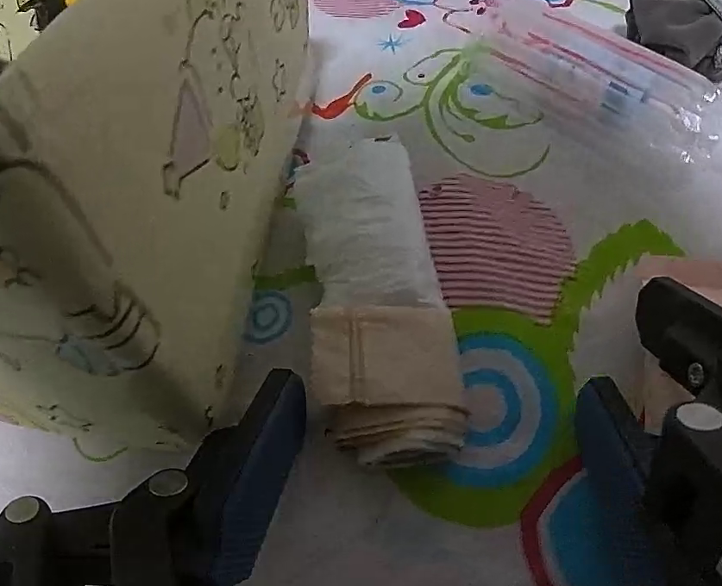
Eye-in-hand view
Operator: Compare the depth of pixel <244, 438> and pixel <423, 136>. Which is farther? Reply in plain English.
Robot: Out of pixel <244, 438> and pixel <423, 136>, the one further from the camera is pixel <423, 136>.
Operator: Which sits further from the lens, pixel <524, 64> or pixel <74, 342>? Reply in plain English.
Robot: Depth comparison of pixel <74, 342> and pixel <524, 64>: the farther is pixel <524, 64>.
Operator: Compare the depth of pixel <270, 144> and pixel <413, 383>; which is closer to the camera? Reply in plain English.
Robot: From the camera's viewpoint, the closer of pixel <270, 144> and pixel <413, 383> is pixel <413, 383>.
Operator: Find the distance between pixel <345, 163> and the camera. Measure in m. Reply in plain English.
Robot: Pixel <345, 163> appears at a camera distance of 0.154 m.
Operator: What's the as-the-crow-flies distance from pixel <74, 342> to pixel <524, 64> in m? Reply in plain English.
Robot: The distance of pixel <74, 342> from pixel <524, 64> is about 0.178 m.
